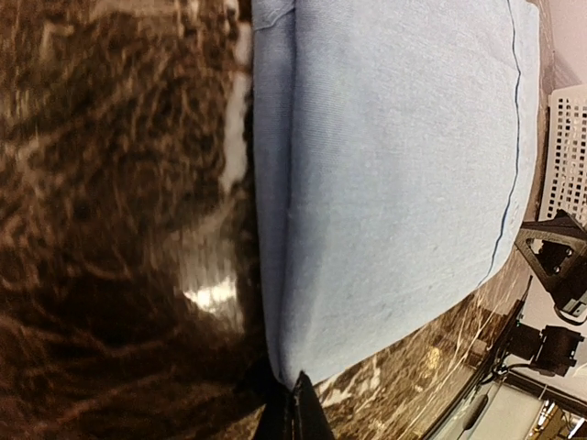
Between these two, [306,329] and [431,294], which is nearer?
[306,329]

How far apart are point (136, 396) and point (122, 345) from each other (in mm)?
17

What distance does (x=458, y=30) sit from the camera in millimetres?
106

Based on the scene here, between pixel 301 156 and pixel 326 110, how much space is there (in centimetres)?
1.4

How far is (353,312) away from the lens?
0.104m

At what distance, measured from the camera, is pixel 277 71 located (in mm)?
65

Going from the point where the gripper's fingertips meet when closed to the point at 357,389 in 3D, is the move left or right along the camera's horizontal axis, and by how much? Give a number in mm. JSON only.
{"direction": "right", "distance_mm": 31}

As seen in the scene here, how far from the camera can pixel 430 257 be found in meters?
0.130

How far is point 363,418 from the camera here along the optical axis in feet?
0.482

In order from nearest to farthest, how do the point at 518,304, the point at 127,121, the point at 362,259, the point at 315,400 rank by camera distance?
the point at 127,121, the point at 315,400, the point at 362,259, the point at 518,304

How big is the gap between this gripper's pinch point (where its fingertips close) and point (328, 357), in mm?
18

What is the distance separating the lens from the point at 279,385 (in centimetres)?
8.2

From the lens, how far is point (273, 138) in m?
0.069

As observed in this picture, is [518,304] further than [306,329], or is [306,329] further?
[518,304]

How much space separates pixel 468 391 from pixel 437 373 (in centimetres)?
25.0

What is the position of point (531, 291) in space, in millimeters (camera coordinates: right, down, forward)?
(607, 172, 599)

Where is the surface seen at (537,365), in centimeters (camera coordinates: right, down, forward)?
(44.3, 25.4, 38.9)

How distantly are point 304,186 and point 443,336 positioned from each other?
18.0 cm

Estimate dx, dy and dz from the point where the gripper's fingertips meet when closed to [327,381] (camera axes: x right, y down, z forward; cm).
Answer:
(1.4, 0.9, 1.9)

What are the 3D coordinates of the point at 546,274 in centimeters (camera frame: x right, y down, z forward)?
(24.7, 5.1, 22.4)

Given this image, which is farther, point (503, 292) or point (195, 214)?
point (503, 292)

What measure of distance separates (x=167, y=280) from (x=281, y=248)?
28 millimetres

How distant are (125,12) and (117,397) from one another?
84mm

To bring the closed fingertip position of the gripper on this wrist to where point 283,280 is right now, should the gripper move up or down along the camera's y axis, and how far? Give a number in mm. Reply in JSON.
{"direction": "up", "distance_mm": 39}

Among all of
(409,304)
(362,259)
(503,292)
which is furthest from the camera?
(503,292)

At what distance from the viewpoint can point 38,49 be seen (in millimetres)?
37

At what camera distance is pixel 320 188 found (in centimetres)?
7.9
